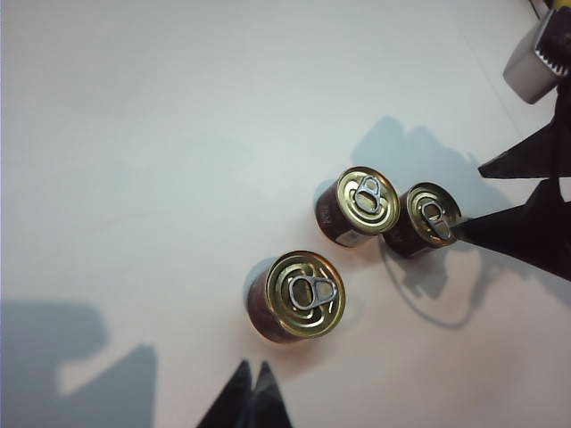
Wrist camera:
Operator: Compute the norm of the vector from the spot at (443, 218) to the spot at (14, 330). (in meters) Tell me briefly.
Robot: Somewhere around 0.29 m.
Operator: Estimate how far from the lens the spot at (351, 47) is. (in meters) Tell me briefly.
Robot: It's 0.41 m away.
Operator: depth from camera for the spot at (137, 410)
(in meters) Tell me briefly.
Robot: Approximately 0.22 m.
